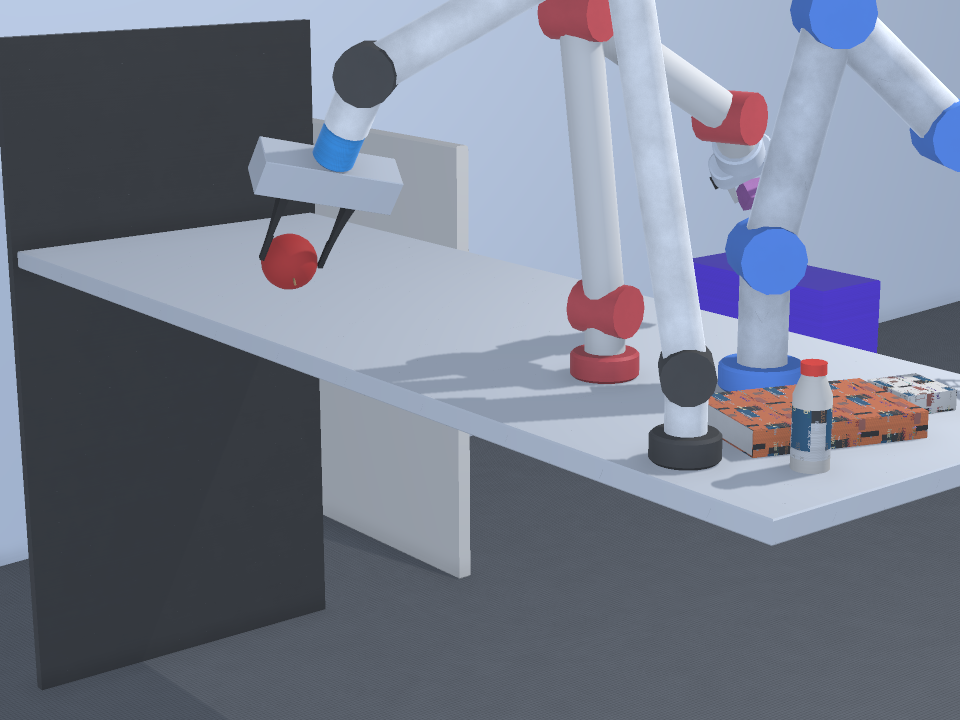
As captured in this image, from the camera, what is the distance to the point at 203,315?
2.853m

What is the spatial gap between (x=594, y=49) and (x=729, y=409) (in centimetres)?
48.6

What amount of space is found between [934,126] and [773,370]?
368mm

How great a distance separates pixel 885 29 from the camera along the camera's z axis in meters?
2.319

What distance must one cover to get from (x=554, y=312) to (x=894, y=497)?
901 millimetres

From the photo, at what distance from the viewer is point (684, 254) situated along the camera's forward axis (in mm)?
2061

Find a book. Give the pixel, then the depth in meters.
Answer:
(852, 417), 2.188 meters

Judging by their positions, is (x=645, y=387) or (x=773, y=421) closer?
(x=773, y=421)

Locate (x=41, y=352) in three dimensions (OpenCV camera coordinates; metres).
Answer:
(-0.807, -0.014, 3.413)

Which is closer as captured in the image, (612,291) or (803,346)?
(612,291)

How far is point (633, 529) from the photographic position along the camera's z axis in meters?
4.417

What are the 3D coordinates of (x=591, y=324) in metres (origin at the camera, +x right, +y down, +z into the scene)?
(0.148, -0.047, 2.459)

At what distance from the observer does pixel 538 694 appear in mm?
3530

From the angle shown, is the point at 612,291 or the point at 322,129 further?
the point at 612,291

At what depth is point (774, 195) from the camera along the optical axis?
92.52 inches

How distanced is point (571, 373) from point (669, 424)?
1.282 ft

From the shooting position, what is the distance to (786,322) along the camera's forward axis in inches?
94.56

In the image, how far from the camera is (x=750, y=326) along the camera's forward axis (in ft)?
7.858
